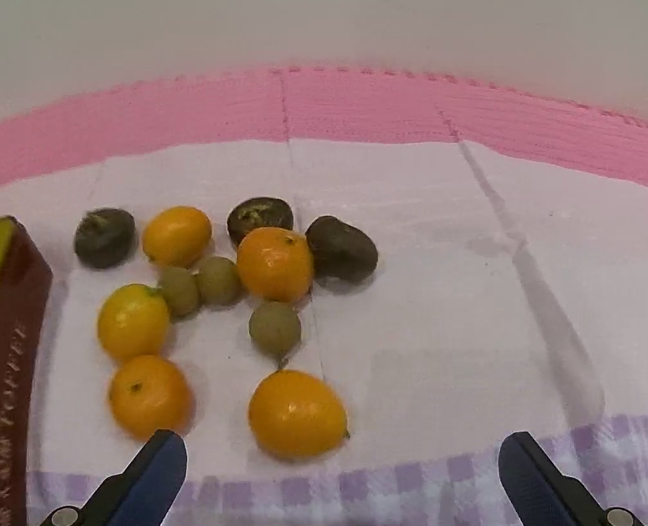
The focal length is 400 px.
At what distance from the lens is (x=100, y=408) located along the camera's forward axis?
0.165 m

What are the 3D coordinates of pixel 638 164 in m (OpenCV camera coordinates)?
(0.387, -0.141, 0.371)

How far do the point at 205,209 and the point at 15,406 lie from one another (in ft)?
0.558

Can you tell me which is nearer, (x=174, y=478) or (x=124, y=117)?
(x=174, y=478)

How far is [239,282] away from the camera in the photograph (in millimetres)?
204

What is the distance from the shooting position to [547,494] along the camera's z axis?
6.6 centimetres

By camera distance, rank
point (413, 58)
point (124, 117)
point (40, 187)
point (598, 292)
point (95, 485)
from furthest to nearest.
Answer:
point (413, 58) > point (124, 117) > point (40, 187) > point (598, 292) > point (95, 485)

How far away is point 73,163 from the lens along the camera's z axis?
0.970 feet

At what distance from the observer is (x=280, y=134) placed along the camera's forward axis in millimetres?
317

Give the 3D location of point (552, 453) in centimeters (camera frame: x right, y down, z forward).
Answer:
(11.9, 9.5, 16.3)

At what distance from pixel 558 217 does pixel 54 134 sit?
1.584 ft

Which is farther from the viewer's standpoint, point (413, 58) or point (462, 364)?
point (413, 58)

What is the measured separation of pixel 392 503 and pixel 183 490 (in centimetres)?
9.3

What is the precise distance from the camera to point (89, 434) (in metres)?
0.155

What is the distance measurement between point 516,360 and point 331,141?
0.711ft

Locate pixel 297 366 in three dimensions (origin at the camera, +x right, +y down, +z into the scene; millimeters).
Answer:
(-13, 50, 190)

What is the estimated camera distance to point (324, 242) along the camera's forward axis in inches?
8.08

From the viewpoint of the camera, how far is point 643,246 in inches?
10.96

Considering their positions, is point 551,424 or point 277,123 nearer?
point 551,424

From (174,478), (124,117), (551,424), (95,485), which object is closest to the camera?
(174,478)

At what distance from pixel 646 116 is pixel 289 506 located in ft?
2.287

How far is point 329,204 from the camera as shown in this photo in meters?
0.265

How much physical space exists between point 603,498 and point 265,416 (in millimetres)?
177
